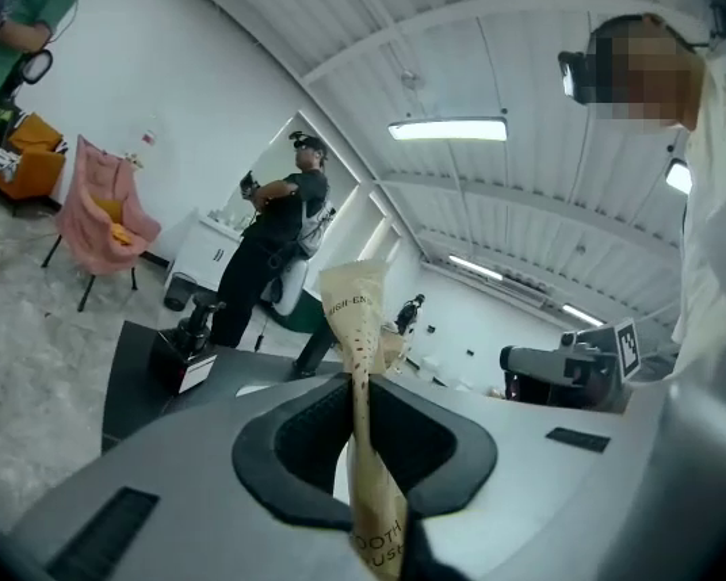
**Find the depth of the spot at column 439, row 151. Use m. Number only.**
2.09

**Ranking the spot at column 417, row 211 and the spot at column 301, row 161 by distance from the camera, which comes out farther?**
spot at column 417, row 211

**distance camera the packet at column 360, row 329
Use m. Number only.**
0.11

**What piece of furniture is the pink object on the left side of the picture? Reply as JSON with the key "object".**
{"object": "chair"}

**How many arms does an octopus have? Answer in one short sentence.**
An octopus has eight arms.

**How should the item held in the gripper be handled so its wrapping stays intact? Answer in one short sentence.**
Grip it gently and avoid twisting or pulling so the wrapping doesn't tear.

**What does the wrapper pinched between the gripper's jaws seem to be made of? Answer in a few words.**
Tan paper

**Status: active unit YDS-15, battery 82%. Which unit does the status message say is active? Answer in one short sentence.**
The active unit is YDS-15.

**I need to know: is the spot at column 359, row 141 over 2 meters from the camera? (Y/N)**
Y.

